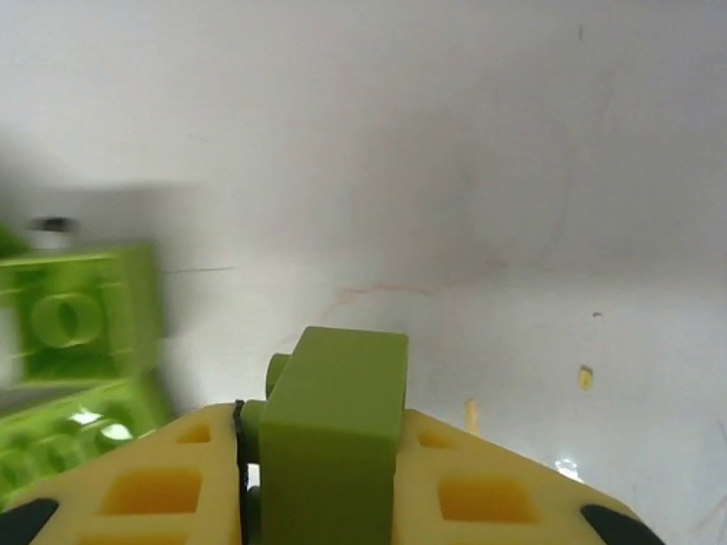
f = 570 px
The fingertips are 2.1 inches off the table.
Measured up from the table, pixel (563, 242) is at 0.0 inches.
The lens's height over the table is 5.6 inches.
